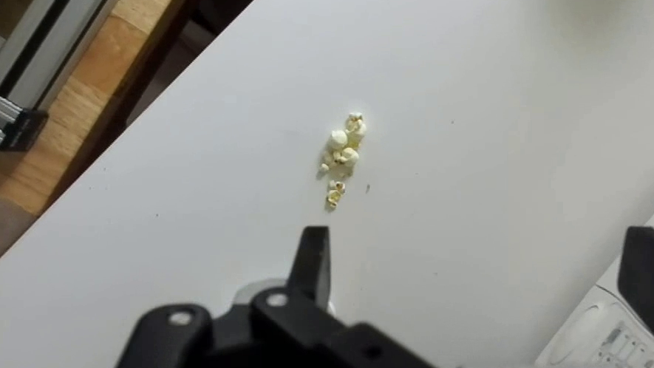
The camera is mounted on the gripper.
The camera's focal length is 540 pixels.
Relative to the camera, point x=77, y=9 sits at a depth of 45.6 centimetres.
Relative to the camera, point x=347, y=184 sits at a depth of 49.0 centimetres.
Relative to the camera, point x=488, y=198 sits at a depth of 49.5 centimetres.
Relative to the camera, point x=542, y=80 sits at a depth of 49.2 centimetres.
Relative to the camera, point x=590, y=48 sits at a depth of 49.2 centimetres.
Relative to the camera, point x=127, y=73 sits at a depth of 48.3 centimetres.
